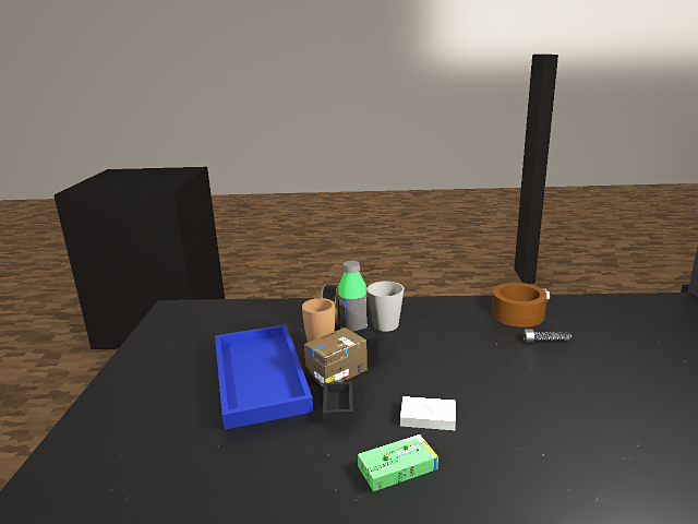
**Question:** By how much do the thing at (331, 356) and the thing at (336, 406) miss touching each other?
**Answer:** 1.0 cm.

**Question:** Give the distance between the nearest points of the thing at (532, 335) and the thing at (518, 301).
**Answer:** 4.4 cm.

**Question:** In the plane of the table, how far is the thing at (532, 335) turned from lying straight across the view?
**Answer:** 4°.

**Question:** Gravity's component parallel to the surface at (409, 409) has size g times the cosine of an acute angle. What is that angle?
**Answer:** 89°.

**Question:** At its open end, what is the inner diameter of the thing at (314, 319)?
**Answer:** 4.9 cm.

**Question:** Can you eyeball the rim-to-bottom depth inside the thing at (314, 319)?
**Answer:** 8.3 cm.

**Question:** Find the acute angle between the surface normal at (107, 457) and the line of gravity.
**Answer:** 0°.

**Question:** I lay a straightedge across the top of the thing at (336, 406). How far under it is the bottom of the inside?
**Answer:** 1.5 cm.

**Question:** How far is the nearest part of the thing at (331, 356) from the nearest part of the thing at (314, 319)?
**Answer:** 2.0 cm.

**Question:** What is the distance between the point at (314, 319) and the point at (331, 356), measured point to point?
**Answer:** 9.4 cm.

